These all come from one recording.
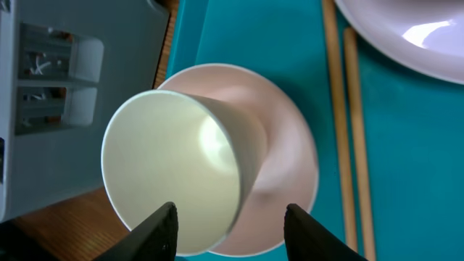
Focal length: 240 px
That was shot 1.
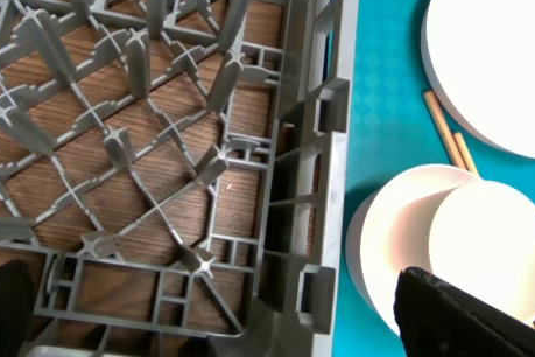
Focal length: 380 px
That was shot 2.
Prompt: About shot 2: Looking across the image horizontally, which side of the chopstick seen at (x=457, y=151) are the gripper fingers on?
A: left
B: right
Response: A

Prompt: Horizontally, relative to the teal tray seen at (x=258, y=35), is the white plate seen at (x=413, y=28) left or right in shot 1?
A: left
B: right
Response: B

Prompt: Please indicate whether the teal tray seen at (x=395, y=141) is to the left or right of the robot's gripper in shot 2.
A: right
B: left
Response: A

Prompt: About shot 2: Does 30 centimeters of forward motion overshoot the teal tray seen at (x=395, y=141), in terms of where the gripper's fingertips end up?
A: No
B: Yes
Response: B

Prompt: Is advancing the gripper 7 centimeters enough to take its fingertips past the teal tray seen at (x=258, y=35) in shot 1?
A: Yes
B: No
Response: B

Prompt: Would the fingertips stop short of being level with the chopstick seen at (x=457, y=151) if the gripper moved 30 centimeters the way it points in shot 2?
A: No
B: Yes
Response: A

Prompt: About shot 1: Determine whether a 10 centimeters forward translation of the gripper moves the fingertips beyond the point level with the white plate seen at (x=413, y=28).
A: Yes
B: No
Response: A

